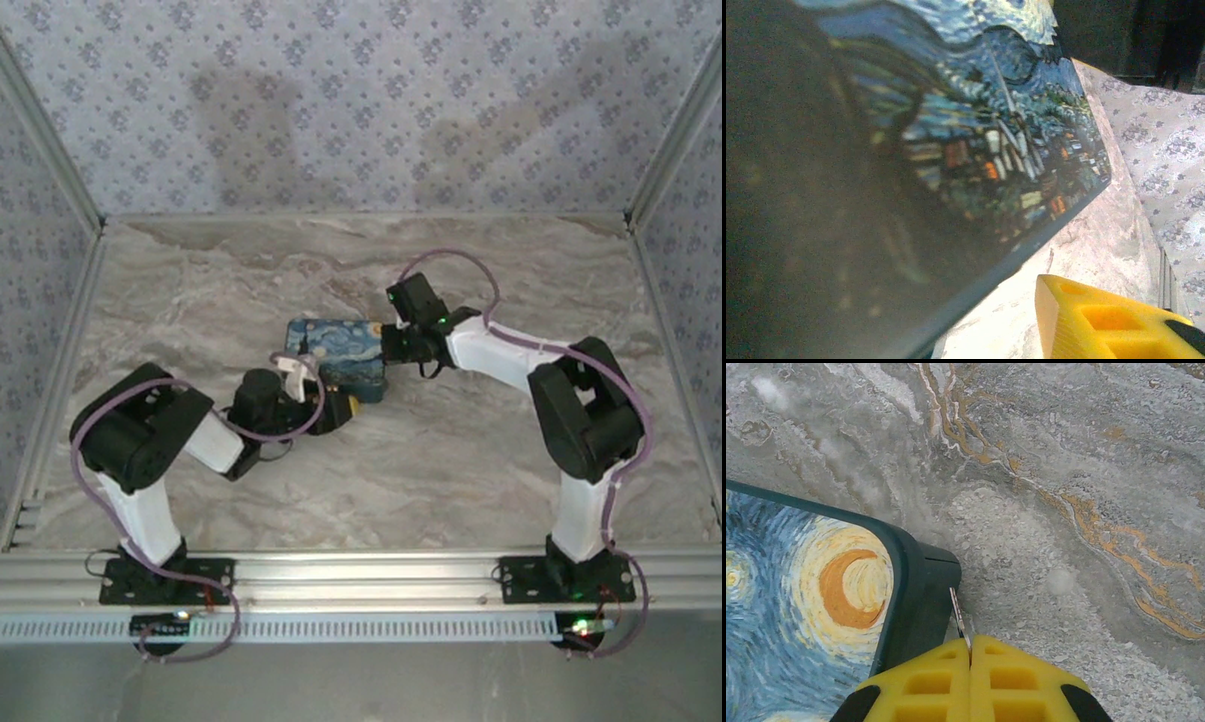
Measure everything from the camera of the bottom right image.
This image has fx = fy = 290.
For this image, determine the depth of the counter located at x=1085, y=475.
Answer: 5.4 inches.
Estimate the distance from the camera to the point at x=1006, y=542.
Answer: 5.6 inches.
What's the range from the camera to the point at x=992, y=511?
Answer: 5.7 inches.
